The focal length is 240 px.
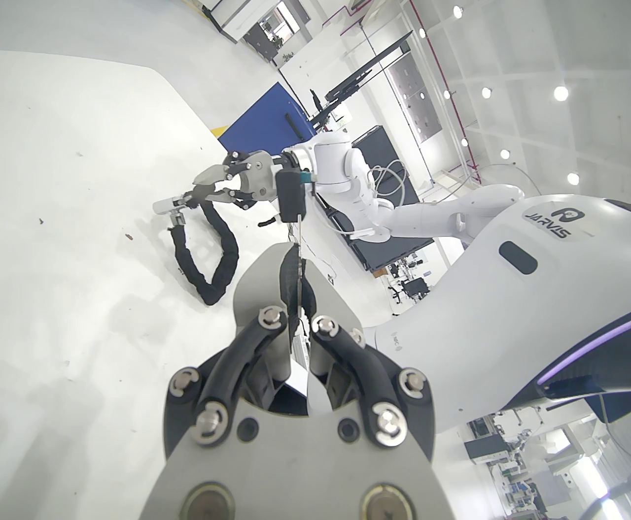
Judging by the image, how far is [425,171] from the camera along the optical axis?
6.478 metres

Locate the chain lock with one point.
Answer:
(217, 265)

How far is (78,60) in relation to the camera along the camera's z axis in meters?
0.371

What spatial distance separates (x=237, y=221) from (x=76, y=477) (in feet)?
1.629

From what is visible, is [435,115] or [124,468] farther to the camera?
[435,115]

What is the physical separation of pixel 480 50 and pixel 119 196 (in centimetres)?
663.5

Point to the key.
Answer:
(300, 263)

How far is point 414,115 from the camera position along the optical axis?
5880 millimetres

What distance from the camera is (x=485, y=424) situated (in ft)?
14.001

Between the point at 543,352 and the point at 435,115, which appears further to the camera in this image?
the point at 435,115

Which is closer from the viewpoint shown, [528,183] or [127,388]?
[127,388]

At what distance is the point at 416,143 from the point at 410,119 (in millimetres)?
612

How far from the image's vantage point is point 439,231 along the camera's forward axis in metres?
0.563

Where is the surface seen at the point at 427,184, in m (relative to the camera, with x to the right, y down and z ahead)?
(3.579, -2.260, 6.602)

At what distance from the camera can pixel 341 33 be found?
5.192m

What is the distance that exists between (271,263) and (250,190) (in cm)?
27.7

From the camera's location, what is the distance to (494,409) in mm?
328

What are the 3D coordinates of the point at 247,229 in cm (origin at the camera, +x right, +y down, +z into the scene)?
(-13.6, -8.6, 59.3)

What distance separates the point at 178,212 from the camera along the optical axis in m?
0.327
